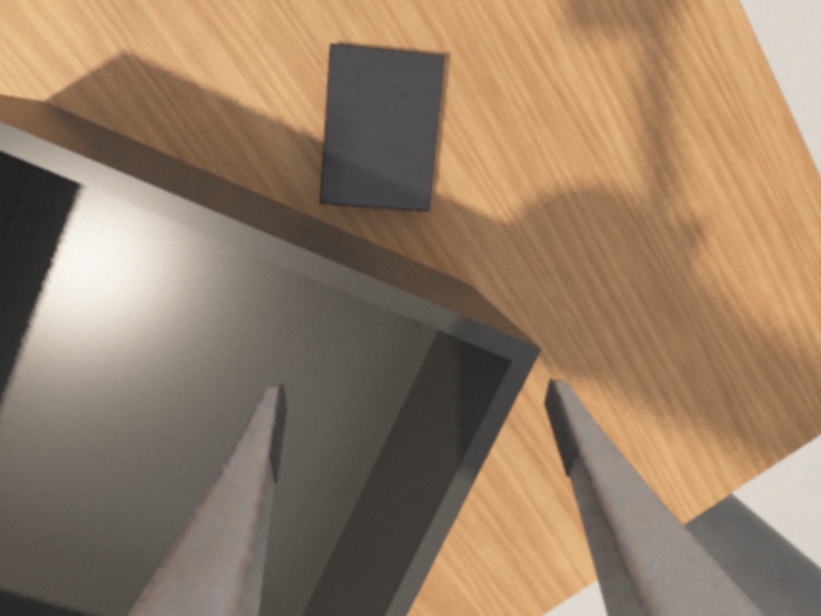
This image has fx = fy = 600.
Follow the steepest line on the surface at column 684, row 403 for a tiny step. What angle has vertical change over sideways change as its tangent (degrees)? 0
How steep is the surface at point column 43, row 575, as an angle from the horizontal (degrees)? 0
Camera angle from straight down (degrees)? 18
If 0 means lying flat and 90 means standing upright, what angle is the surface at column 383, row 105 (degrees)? 0
